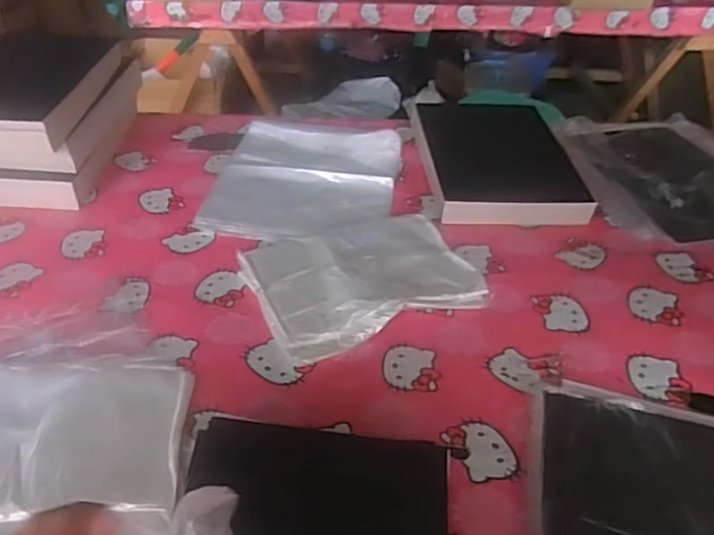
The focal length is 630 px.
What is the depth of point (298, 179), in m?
1.159
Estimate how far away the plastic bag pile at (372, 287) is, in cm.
93.5
